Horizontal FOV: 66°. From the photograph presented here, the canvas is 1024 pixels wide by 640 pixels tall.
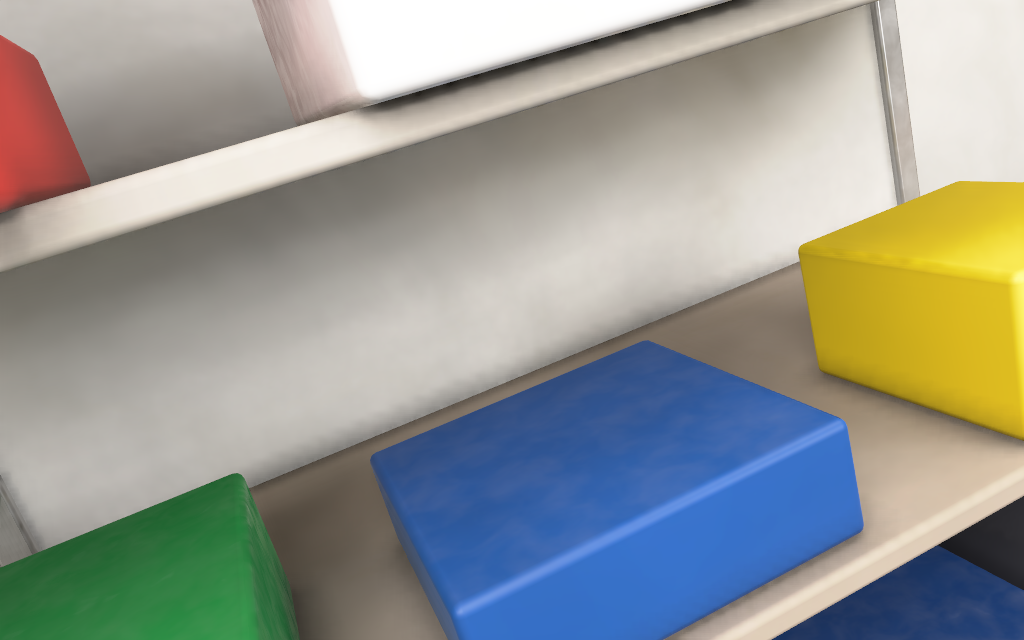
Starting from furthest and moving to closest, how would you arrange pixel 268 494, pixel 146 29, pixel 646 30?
pixel 268 494, pixel 146 29, pixel 646 30

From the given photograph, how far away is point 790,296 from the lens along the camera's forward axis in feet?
4.38

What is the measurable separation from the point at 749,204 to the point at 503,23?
1.08m

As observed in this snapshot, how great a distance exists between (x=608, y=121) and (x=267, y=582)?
2.970 ft

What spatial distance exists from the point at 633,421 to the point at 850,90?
39.30 inches

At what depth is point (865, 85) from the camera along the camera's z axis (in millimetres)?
1476

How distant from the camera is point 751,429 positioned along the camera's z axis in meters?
0.71

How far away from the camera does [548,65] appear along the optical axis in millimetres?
504

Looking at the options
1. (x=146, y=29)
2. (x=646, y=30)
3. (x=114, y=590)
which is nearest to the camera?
(x=646, y=30)

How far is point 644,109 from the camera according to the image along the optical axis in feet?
4.35

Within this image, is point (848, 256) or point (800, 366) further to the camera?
point (800, 366)

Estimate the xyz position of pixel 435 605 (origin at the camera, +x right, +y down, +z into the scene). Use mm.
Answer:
(-70, 260, 714)

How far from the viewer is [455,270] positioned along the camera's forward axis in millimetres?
1261

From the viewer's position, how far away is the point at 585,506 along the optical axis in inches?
26.26

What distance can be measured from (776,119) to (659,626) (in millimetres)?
1048

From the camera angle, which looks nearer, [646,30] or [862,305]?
[646,30]

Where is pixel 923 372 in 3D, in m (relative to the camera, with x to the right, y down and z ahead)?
(0.453, 0.058, 0.865)

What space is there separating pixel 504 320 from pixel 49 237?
3.001 feet

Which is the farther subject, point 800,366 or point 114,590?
point 800,366

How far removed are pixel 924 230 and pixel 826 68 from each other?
649 millimetres

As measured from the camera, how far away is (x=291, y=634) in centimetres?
74.2

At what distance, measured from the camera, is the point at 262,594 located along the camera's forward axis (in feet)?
2.16

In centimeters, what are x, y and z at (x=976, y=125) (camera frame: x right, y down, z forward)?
(135.4, -56.7, 228.9)
